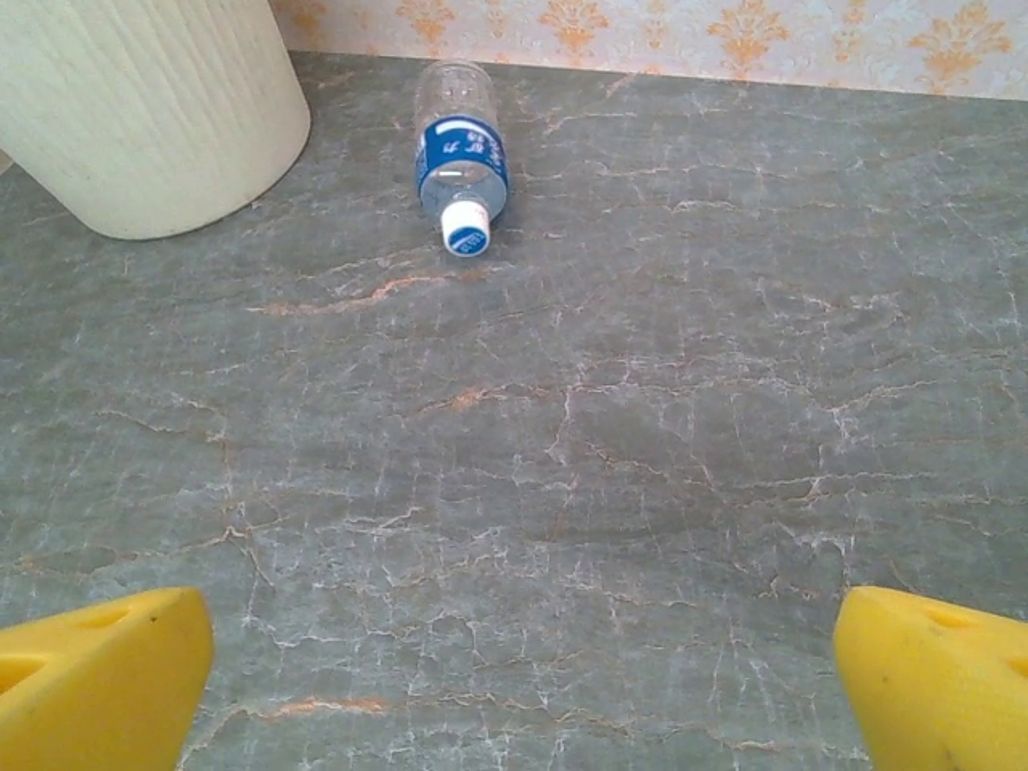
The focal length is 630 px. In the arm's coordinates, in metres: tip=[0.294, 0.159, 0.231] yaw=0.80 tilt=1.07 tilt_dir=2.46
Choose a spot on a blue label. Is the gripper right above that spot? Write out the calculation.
Blue label: at (458, 137)
Where the gripper would land: (602, 744)
Offset right in the picture ≈ -0.066 m
Offset up in the picture ≈ 0.342 m
Picture right, in the arm's axes = (cos(yaw), sin(yaw)) = (cos(0.80), sin(0.80)) = (0.697, 0.717)
Picture up, in the arm's axes = (-sin(yaw), cos(yaw)) = (-0.717, 0.697)
Move = offset right × picture right + offset up × picture up = -0.066 × (0.697, 0.717) + 0.342 × (-0.717, 0.697) = (-0.291, 0.191) m
Goal = tip + move = (0.294, 0.159) + (-0.291, 0.191) = (0.003, 0.350) m
Length of the move = √((-0.291)² + 0.191²) = 0.348 m
Lined up (within 0.02 m)? 0.348 ≥ 0.02, so no
